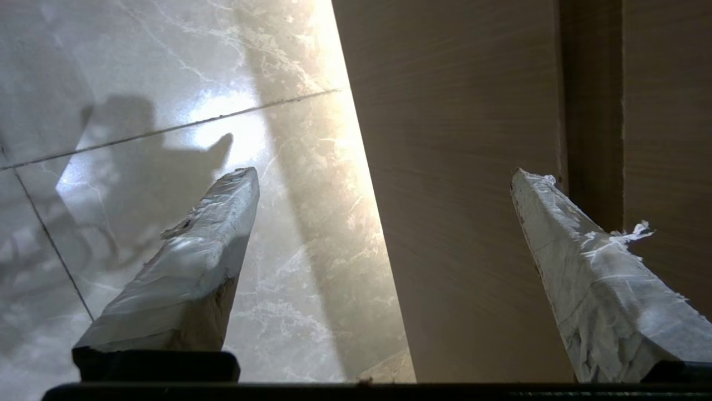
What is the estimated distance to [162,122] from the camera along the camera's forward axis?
0.528 metres

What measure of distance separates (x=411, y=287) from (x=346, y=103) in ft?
1.137

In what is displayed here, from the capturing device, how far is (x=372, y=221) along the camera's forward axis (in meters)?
0.703

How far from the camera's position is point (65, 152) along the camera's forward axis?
0.489 metres

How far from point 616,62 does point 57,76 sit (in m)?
0.603

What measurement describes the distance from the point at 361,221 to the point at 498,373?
1.309 feet

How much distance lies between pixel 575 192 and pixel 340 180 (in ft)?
1.575

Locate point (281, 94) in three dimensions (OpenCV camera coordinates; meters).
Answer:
(-0.123, -0.177, 0.589)

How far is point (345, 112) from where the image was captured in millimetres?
638

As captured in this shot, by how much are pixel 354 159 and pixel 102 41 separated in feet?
1.331

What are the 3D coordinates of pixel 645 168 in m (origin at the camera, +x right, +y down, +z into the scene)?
(0.135, -0.017, 0.168)

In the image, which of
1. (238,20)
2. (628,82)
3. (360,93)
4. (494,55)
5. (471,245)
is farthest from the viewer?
(238,20)

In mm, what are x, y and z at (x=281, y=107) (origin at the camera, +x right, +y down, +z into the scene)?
(-124, -157, 592)

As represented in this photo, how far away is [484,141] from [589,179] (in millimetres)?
73

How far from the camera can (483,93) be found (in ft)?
0.778

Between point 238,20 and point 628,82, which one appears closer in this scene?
point 628,82

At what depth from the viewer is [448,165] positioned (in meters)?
0.300

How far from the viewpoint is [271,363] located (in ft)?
2.180

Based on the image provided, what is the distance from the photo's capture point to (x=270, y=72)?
575 mm

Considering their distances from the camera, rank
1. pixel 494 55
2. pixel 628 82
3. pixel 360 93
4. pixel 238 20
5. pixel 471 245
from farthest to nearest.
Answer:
pixel 238 20
pixel 360 93
pixel 471 245
pixel 494 55
pixel 628 82

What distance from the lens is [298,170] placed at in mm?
624

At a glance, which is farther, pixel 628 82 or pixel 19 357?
pixel 19 357

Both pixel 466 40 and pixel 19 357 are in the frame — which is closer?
pixel 466 40
